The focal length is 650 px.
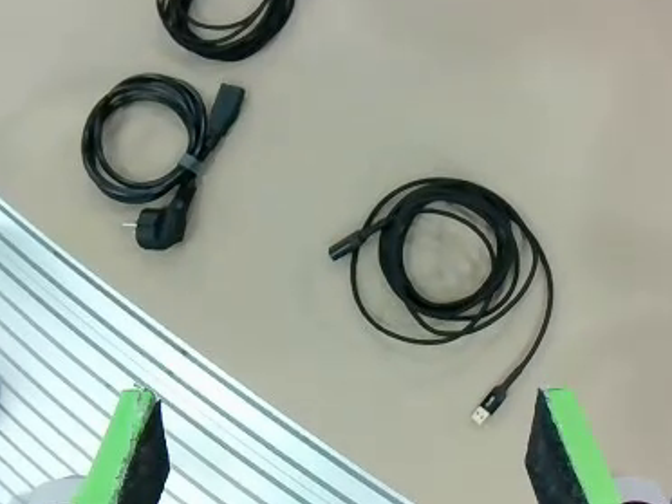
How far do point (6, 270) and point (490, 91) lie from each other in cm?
61.0

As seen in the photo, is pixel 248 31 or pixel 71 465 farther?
pixel 71 465

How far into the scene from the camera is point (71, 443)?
2.408ft

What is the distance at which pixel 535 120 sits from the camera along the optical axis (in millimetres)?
549

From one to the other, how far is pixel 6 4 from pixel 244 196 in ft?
1.188

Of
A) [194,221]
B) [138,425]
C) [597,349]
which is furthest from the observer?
[194,221]

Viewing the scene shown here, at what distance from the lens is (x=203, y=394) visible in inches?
28.15

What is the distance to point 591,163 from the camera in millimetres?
541

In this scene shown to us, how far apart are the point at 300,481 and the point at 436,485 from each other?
0.680 feet

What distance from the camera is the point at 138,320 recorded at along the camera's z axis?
2.397 feet

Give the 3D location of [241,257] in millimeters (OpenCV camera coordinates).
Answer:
(-83, 5, 572)

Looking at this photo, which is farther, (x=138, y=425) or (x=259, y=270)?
(x=259, y=270)

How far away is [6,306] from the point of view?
75.6cm

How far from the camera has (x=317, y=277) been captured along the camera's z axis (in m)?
0.563

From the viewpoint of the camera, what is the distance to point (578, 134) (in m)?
0.544

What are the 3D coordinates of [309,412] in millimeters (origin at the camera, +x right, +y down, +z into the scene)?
(-22, 138, 555)

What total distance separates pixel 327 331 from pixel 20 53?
0.431m

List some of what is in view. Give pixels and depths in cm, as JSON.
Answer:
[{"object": "looser coil", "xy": [439, 262], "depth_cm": 55.1}, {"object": "plug", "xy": [147, 141], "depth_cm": 59.0}]
